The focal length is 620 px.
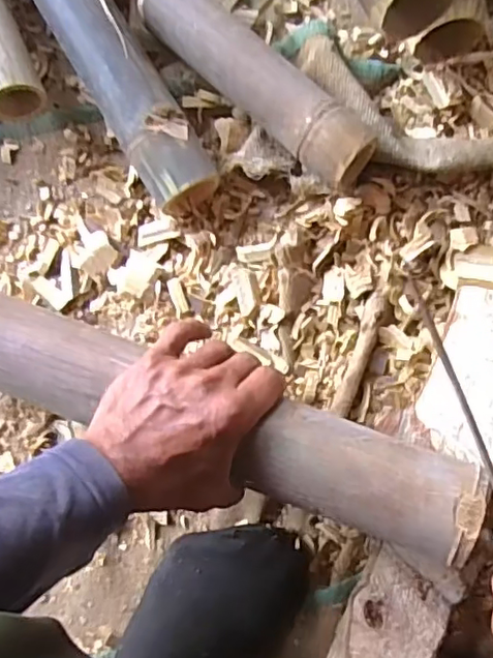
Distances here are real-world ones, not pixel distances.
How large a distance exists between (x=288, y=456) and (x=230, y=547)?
0.129 meters

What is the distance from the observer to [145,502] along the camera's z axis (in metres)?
0.389

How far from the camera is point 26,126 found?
0.580 m

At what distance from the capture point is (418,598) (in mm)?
440

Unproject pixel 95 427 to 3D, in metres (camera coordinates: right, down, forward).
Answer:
(-0.099, 0.067, 0.415)

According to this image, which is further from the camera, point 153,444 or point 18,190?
point 18,190

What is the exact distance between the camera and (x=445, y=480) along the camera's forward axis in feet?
1.279

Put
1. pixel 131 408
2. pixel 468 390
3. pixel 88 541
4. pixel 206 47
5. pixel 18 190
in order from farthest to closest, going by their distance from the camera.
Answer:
pixel 18 190 → pixel 206 47 → pixel 468 390 → pixel 131 408 → pixel 88 541

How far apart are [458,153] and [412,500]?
281 mm

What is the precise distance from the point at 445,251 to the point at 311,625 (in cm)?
32.5

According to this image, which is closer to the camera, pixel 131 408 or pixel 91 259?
pixel 131 408

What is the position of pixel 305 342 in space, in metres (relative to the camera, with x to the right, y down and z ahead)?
(0.051, 0.013, 0.522)

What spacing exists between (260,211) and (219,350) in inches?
6.20

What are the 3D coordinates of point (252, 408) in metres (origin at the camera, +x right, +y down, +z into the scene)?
(0.005, 0.054, 0.413)

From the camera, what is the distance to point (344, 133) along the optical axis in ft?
1.563

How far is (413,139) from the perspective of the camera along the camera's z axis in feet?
1.684

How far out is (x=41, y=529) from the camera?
34.4 cm

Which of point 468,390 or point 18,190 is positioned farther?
point 18,190

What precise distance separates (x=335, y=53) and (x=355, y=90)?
3.5 cm

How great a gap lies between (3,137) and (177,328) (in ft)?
0.908

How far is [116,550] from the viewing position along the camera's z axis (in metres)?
0.525

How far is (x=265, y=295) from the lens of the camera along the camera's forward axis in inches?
20.81

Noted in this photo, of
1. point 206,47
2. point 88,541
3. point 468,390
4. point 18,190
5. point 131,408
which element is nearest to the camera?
point 88,541
